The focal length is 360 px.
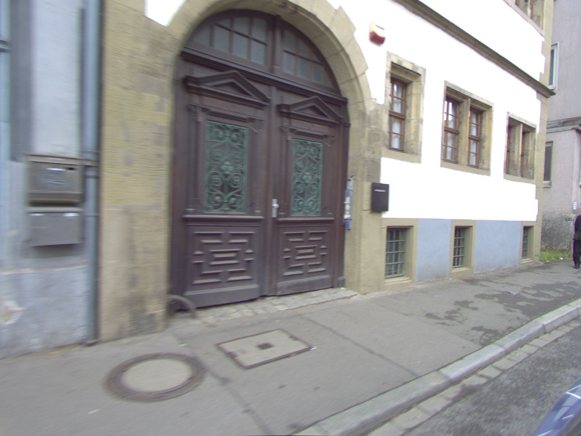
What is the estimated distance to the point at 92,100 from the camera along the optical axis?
3.20m

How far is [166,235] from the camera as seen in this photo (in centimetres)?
389

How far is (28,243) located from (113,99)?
1.39 m

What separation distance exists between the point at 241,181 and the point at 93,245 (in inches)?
72.4

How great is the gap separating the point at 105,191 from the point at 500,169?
26.7 feet

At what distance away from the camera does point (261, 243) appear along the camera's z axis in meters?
4.73

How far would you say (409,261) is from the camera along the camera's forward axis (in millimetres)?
6399

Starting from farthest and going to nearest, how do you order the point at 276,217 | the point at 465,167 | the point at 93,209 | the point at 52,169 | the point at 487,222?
1. the point at 487,222
2. the point at 465,167
3. the point at 276,217
4. the point at 93,209
5. the point at 52,169

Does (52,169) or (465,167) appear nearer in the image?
(52,169)

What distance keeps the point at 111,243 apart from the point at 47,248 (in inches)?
20.0

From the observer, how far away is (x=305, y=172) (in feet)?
17.0

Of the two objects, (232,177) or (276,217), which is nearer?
(232,177)

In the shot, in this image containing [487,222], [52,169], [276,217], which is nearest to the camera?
[52,169]

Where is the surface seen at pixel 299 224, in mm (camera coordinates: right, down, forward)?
(131, 93, 5148)

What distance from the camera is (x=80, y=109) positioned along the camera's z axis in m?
3.23

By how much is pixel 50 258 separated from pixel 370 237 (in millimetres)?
4164

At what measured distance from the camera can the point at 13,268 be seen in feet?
9.64

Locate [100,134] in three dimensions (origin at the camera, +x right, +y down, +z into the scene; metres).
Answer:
(-1.77, -0.75, 3.33)

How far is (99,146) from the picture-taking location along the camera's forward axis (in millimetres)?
3274

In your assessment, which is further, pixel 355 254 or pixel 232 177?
pixel 355 254

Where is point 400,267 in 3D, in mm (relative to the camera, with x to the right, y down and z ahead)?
(1956, 846, 6412)

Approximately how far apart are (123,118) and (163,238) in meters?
1.16

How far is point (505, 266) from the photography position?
28.4 ft
